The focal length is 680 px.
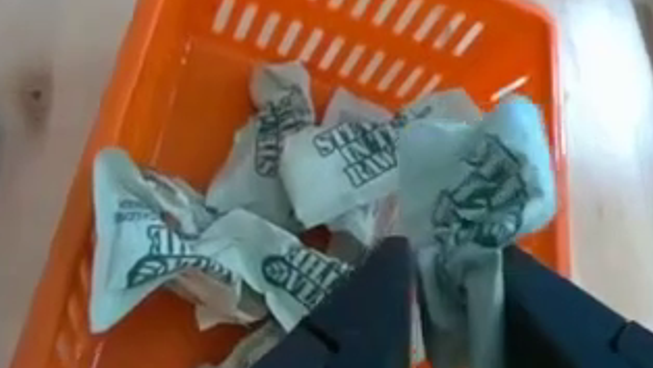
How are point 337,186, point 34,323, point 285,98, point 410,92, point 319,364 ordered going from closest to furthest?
point 319,364 → point 34,323 → point 337,186 → point 285,98 → point 410,92

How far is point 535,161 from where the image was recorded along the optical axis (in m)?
0.094

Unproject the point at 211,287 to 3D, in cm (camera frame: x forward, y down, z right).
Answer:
(16.5, 2.4, -2.7)

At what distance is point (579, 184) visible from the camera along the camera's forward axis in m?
0.255

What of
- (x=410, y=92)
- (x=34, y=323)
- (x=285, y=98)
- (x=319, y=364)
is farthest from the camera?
(x=410, y=92)

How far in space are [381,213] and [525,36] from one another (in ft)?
0.227

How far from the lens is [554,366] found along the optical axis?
0.071 meters

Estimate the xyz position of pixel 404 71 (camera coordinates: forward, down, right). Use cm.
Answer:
(21.7, -3.6, 2.6)

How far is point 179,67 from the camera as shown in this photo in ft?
0.671

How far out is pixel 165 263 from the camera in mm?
142

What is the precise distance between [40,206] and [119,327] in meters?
0.037

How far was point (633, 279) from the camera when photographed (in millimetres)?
247

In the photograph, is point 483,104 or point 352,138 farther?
point 483,104

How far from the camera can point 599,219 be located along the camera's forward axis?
0.253m

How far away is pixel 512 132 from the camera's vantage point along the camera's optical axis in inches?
3.84

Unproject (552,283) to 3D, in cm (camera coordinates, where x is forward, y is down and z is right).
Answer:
(8.5, 1.3, 2.9)

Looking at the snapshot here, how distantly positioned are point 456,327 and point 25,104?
0.464ft

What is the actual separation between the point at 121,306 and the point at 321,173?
6.7cm

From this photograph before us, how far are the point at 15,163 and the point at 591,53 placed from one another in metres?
0.229

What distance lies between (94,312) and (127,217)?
0.018 metres

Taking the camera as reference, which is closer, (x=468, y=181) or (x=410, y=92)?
(x=468, y=181)

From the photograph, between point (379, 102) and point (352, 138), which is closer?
point (352, 138)

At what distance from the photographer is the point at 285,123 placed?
0.198m
